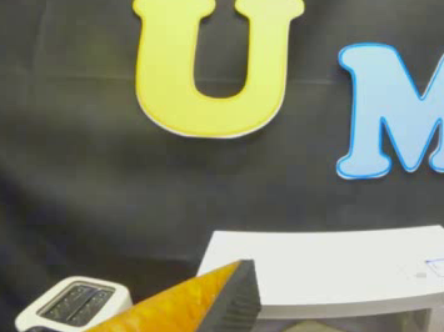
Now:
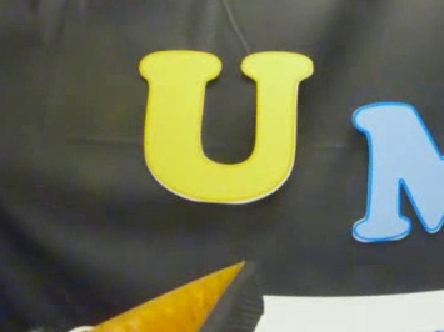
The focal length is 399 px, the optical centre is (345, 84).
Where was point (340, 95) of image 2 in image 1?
[327, 35]
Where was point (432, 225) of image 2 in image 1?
[410, 164]
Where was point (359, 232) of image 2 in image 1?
[342, 169]
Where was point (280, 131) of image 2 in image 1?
[271, 67]
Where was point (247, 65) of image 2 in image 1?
[240, 3]
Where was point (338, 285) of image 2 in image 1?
[321, 220]
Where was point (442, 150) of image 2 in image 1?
[420, 91]
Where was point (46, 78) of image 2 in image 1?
[37, 16]
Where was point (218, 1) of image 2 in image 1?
out of view
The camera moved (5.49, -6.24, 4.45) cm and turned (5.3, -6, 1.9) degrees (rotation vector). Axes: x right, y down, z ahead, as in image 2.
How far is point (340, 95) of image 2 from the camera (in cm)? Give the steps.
In image 1: (327, 35)
Lens distortion: too large to triangulate
Depth ~ 80.0 cm
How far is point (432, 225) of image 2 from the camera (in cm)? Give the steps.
In image 1: (410, 164)
Lens distortion: too large to triangulate
Depth ~ 75.0 cm
